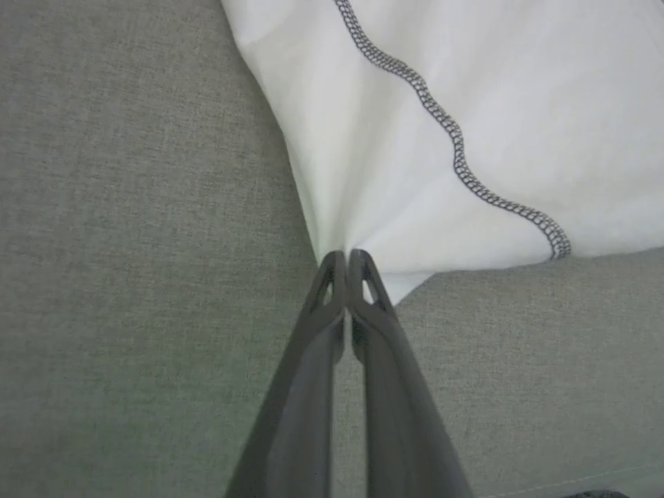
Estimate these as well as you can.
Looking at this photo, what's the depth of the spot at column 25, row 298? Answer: about 0.109m
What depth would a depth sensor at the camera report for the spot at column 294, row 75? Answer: about 0.141m
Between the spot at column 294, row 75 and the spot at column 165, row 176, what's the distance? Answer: about 0.068m
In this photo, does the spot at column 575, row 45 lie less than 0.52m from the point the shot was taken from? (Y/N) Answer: Y
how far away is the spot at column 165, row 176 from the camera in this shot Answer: about 0.124m
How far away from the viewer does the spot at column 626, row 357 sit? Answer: about 0.182m
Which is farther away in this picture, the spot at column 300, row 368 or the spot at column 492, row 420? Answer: the spot at column 492, row 420
